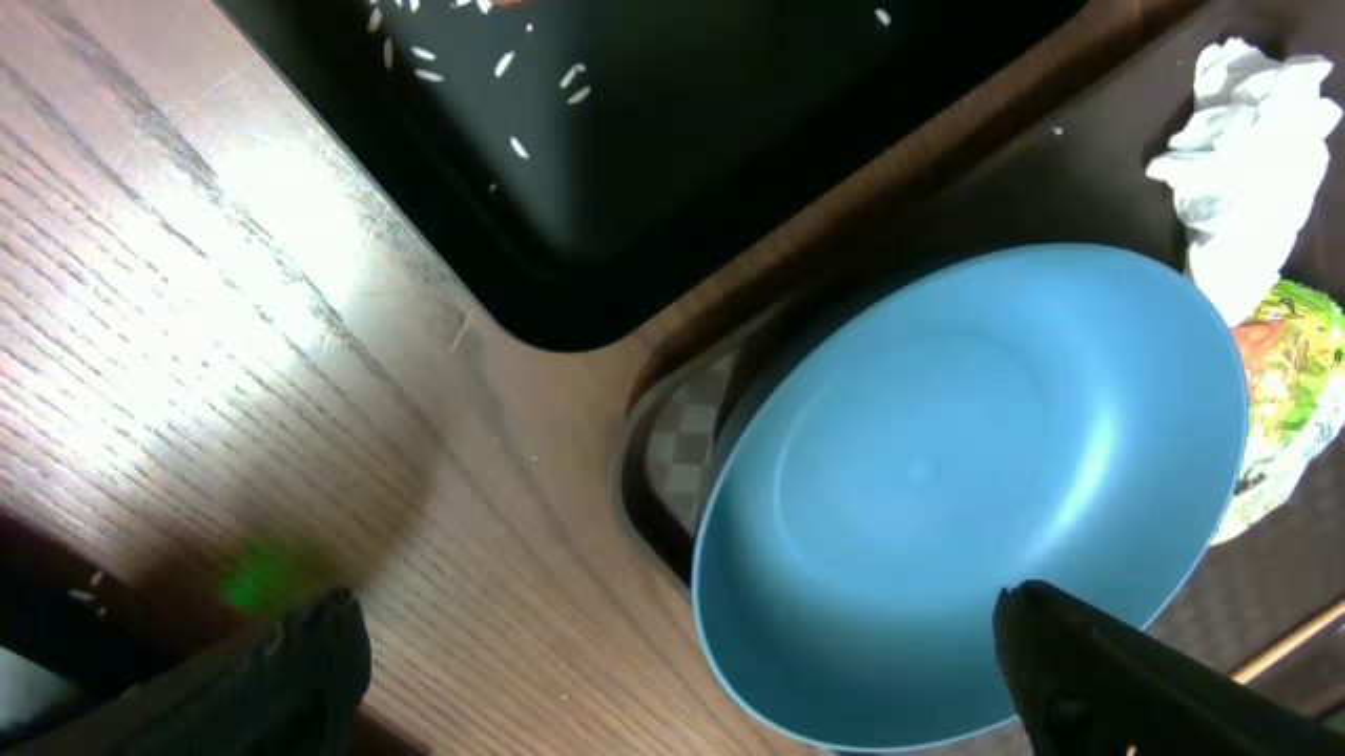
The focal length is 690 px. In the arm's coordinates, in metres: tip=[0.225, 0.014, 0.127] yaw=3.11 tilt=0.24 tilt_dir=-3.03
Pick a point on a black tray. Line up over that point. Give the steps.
Black tray: pixel (753, 95)
Going straight down, the gripper lands at: (585, 352)
Error right in the picture: about 0.056 m
Error up in the picture: about 0.064 m
Picture right, in the arm's axes = (cos(yaw), sin(yaw)) = (cos(3.11), sin(3.11)) = (-1.000, 0.032)
Picture up, in the arm's axes = (-sin(yaw), cos(yaw)) = (-0.032, -1.000)
Move = error right * picture right + error up * picture up = 0.056 * (-1.000, 0.032) + 0.064 * (-0.032, -1.000) = (-0.058, -0.062) m
Target = tip + move = (0.225, 0.014) + (-0.058, -0.062) = (0.167, -0.048) m
Distance to move = sqrt((-0.058)^2 + (-0.062)^2) = 0.085 m
Lined up already (within 0.02 m)? 0.085 >= 0.02, so no
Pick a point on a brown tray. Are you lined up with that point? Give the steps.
Brown tray: pixel (1058, 190)
Going straight down, the gripper lands at: (585, 352)
Error right in the picture: about 0.168 m
Error up in the picture: about 0.033 m
Picture right, in the arm's axes = (cos(yaw), sin(yaw)) = (cos(3.11), sin(3.11)) = (-1.000, 0.032)
Picture up, in the arm's axes = (-sin(yaw), cos(yaw)) = (-0.032, -1.000)
Move = error right * picture right + error up * picture up = 0.168 * (-1.000, 0.032) + 0.033 * (-0.032, -1.000) = (-0.169, -0.028) m
Target = tip + move = (0.225, 0.014) + (-0.169, -0.028) = (0.056, -0.014) m
Distance to move = sqrt((-0.169)^2 + (-0.028)^2) = 0.171 m
Lined up (within 0.02 m)? 0.171 >= 0.02, so no
